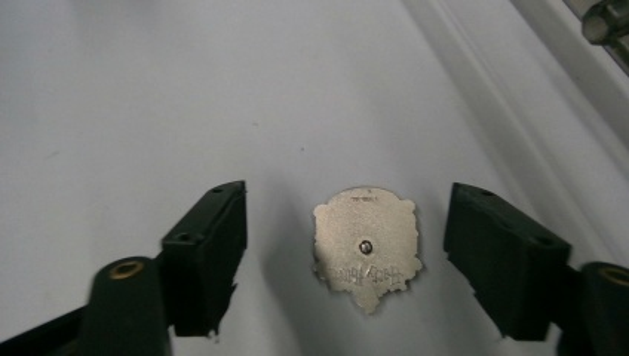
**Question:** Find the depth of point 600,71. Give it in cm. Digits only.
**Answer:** 11.6

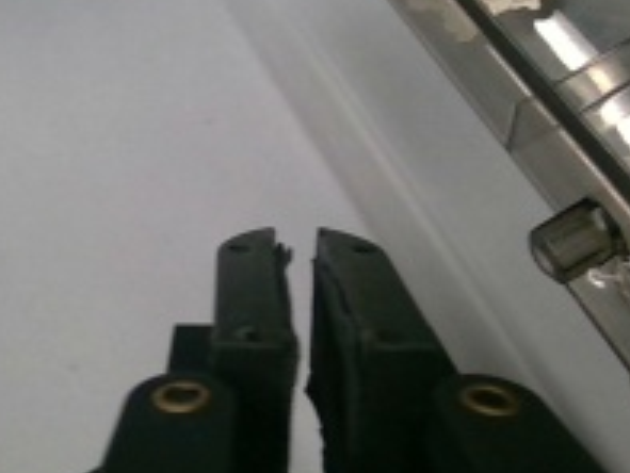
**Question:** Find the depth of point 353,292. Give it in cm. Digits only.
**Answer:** 8.3

